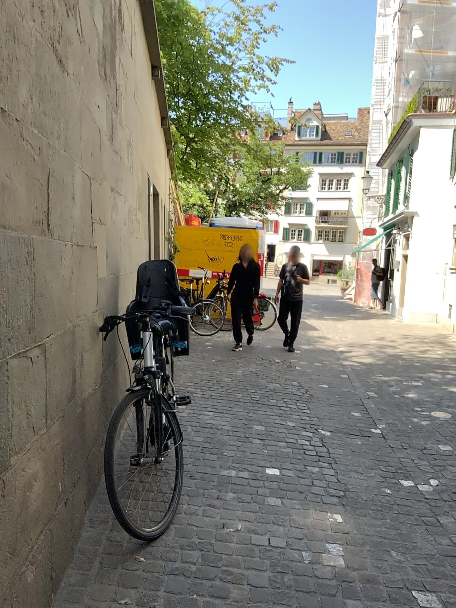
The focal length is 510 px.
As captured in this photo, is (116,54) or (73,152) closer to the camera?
(73,152)

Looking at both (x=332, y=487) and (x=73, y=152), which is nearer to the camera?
(x=73, y=152)

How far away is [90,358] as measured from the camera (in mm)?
2613

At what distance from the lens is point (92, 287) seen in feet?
8.82

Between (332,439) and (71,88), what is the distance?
10.4ft

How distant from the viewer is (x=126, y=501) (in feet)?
8.75

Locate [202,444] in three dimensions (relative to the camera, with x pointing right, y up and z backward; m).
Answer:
(-0.20, -1.04, -3.72)

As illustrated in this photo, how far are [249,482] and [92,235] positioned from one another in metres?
1.75

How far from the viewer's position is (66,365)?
2.11 metres

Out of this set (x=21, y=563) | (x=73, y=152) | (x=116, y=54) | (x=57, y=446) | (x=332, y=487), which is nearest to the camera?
(x=21, y=563)

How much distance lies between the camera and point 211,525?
2.57 meters

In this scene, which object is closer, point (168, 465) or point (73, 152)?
point (73, 152)

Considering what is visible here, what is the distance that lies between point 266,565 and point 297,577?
0.47ft

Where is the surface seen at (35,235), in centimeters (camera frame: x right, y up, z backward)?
(-65, 22, -170)

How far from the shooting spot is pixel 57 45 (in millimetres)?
1942

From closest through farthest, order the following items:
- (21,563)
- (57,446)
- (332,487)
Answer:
(21,563)
(57,446)
(332,487)

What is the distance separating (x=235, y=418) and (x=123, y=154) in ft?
7.84

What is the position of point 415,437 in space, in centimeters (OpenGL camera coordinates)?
(156, -113, -425)

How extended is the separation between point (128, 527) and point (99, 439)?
719 millimetres

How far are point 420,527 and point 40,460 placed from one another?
6.86ft

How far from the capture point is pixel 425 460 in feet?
12.3

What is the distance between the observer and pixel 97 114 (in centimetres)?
280

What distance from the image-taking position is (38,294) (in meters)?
1.73
